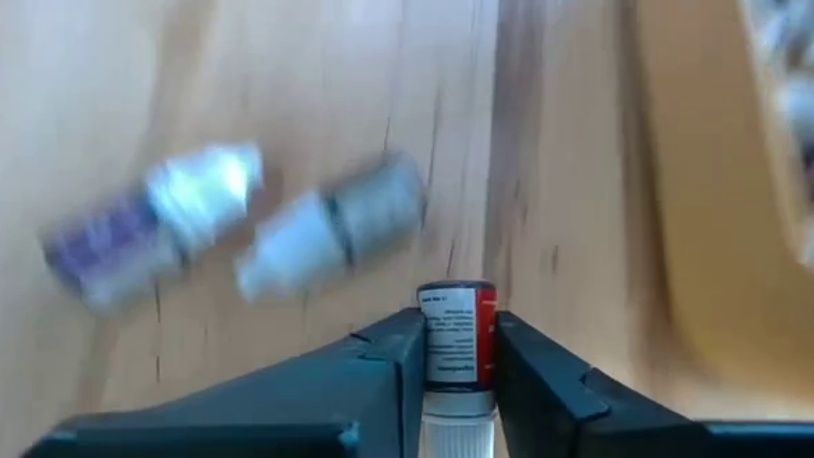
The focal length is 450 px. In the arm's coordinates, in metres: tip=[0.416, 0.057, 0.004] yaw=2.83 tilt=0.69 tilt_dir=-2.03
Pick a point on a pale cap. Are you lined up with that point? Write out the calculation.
Pale cap: pixel (455, 446)
Going straight down, the gripper lands at: (463, 327)
Offset right in the picture ≈ -0.004 m
Offset up in the picture ≈ -0.027 m
Picture right, in the arm's axes = (cos(yaw), sin(yaw)) = (cos(2.83), sin(2.83)) = (-0.952, 0.307)
Picture up, in the arm's axes = (-sin(yaw), cos(yaw)) = (-0.307, -0.952)
Move = offset right · picture right + offset up · picture up = -0.004 · (-0.952, 0.307) + (-0.027) · (-0.307, -0.952) = (0.012, 0.024) m
Target = tip + move = (0.416, 0.057) + (0.012, 0.024) = (0.428, 0.081) m
Distance to move = √(0.012² + 0.024²) = 0.027 m
Lined up (within 0.02 m)? 0.027 ≥ 0.02, so no
